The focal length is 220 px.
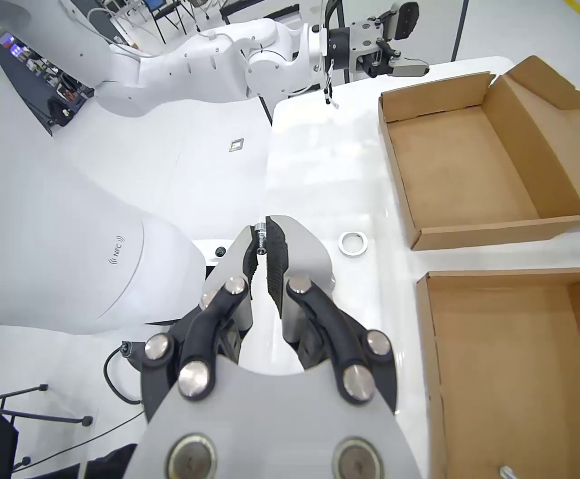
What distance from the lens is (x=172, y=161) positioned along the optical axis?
1845 mm

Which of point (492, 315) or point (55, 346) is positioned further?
point (55, 346)

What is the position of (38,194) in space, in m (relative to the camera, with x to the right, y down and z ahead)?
(-0.245, -0.039, 0.208)

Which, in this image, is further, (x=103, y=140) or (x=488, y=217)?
(x=103, y=140)

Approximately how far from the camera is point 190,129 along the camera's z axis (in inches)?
77.63

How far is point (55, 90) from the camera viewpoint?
9.353 feet

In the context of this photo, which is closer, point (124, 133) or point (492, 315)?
point (492, 315)

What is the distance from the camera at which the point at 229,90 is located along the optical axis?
0.373m

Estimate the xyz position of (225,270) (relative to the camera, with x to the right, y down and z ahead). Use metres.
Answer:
(-0.024, 0.017, 0.097)

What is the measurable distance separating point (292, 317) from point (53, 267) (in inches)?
11.30

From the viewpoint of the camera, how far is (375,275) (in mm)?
360

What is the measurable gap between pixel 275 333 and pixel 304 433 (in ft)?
1.144

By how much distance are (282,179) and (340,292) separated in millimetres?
285

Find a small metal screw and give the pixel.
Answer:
(259, 236)

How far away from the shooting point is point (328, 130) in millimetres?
535

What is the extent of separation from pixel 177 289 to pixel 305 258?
0.357 meters

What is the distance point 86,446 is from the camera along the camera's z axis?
3.443ft

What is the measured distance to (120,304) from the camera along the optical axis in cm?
30.4
